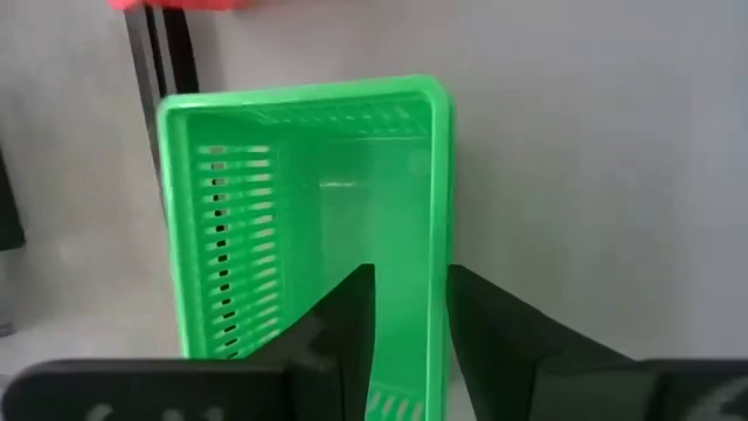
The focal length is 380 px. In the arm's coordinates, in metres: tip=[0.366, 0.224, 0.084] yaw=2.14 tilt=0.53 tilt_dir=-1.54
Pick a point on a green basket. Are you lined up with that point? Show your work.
Green basket: at (306, 222)
Spot straight below the gripper: (471, 243)
Gap right in the picture: about -0.081 m
Gap up in the picture: about 0.008 m
Picture right, in the arm's axes = (cos(yaw), sin(yaw)) = (cos(2.14), sin(2.14)) = (-0.539, 0.842)
Picture up, in the arm's axes = (-sin(yaw), cos(yaw)) = (-0.842, -0.539)
Move = gap right * picture right + gap up * picture up = -0.081 * (-0.539, 0.842) + 0.008 * (-0.842, -0.539) = (0.037, -0.073) m
New position = tip + move = (0.366, 0.224) + (0.037, -0.073) = (0.403, 0.151) m
Distance to move = sqrt(0.037^2 + (-0.073)^2) = 0.082 m
Lined up (within 0.02 m)? 0.082 >= 0.02, so no
